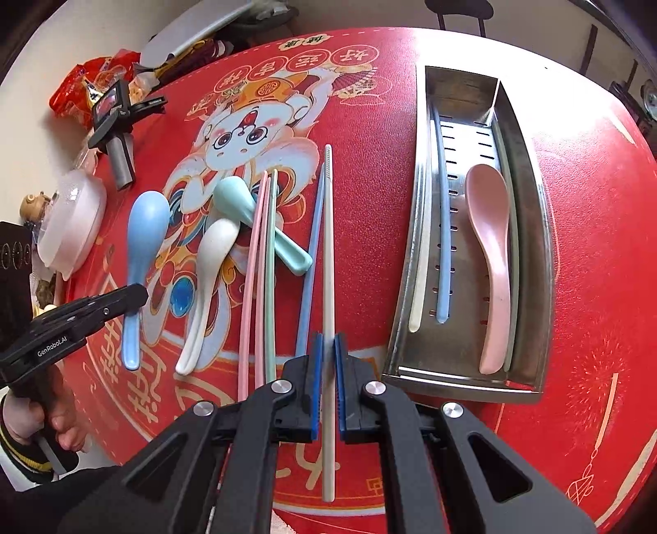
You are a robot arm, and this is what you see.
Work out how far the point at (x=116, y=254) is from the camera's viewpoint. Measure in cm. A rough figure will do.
27 centimeters.

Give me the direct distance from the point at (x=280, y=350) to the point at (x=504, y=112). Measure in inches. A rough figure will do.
12 inches.

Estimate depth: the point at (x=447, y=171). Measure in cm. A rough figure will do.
18 centimeters.

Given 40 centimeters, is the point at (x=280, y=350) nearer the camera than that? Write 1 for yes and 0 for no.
1

